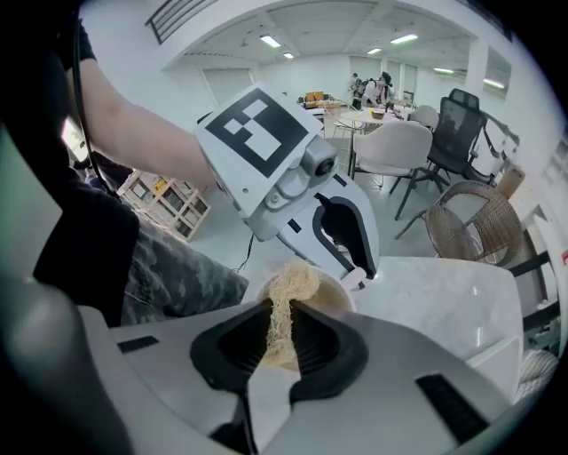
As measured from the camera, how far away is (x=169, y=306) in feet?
0.675

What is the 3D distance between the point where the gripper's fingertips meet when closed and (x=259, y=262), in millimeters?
950

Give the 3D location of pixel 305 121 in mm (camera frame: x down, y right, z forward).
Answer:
(-98, 20, 97)

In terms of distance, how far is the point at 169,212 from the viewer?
1.105 m

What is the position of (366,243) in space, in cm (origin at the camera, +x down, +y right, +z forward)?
(1.1, 8.6, 12.6)

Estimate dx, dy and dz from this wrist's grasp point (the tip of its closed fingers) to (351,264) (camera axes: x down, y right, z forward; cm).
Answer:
(-2.1, 7.5, 1.8)

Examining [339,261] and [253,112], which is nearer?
[253,112]

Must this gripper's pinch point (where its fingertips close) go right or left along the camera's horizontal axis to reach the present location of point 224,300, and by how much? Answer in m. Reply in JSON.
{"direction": "left", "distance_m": 0.166}

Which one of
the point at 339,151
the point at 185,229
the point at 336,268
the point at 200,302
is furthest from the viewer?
the point at 339,151

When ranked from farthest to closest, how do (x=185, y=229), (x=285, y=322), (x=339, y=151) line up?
(x=339, y=151), (x=185, y=229), (x=285, y=322)

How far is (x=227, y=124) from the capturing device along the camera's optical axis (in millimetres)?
78

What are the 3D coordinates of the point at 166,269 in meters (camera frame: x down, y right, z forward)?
(0.075, -0.238, 0.217)

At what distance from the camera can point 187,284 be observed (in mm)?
258

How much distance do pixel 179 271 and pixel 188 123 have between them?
317.7cm

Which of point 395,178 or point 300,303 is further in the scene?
point 395,178

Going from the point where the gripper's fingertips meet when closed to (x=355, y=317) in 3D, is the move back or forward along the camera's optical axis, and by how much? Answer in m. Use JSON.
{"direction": "back", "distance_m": 0.055}

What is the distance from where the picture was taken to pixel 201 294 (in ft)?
0.949

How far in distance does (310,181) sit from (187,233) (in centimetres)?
165.3

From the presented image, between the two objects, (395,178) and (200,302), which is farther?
(395,178)

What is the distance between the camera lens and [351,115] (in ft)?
2.612

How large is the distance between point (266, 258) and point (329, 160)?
97.4 cm

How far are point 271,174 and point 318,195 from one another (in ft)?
0.183

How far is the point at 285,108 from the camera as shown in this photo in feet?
0.299

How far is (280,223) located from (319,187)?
0.053 meters

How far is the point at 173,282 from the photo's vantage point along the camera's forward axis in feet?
0.742

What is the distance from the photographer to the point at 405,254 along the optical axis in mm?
780

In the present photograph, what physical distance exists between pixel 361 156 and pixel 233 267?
121.0 cm
